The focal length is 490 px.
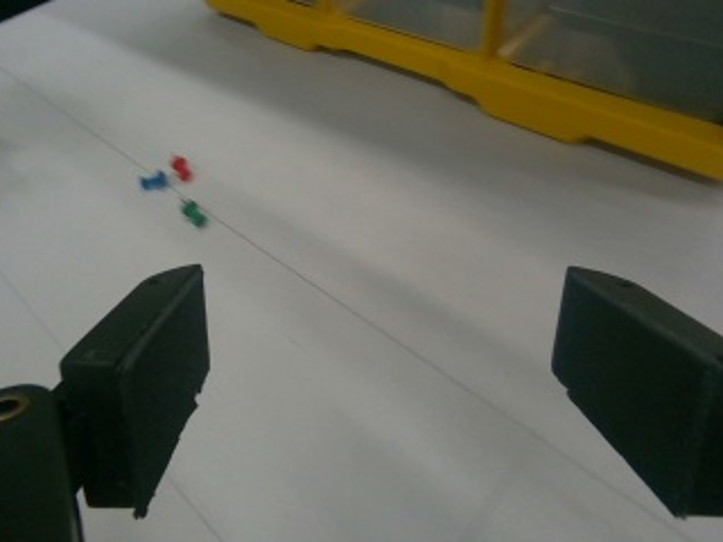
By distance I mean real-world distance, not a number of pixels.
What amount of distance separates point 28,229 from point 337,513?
22.4 centimetres

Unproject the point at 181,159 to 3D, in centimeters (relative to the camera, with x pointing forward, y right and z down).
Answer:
(27.2, -10.1, -6.3)

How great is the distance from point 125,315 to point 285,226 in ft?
0.570

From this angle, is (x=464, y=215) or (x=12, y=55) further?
(x=12, y=55)

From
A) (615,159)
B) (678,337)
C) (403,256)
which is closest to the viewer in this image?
(678,337)

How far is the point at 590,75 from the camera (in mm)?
248

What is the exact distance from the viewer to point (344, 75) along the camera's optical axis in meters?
0.326

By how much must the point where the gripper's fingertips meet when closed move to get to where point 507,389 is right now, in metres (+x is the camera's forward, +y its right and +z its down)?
(0.074, 0.051, 0.038)

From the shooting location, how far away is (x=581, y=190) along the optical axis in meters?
0.246

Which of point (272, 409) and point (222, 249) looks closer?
point (272, 409)

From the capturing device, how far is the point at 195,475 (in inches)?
6.84

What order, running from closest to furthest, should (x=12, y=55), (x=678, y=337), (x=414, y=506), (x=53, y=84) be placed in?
1. (x=678, y=337)
2. (x=414, y=506)
3. (x=53, y=84)
4. (x=12, y=55)

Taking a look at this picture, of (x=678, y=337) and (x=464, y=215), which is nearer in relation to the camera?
(x=678, y=337)

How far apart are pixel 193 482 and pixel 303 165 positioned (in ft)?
0.559

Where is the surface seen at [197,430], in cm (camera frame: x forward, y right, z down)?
(18.4, -6.2, 6.1)

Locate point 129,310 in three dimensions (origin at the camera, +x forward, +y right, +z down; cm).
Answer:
(7.7, -3.7, 0.6)

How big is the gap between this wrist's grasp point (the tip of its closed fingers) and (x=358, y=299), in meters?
0.104

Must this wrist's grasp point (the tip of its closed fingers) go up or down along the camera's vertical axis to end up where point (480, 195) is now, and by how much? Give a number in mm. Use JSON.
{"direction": "up", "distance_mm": 44}

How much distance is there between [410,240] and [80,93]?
0.272 metres

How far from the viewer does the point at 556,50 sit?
0.823 ft

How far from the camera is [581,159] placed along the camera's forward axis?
260mm

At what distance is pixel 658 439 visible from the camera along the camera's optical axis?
7.6 cm

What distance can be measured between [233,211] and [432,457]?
157mm

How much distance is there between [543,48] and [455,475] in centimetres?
21.1

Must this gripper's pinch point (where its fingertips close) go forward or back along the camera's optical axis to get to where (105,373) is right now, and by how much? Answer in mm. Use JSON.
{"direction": "back", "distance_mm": 50}

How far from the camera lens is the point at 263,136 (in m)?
0.293

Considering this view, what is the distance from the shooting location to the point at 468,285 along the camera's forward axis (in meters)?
0.216
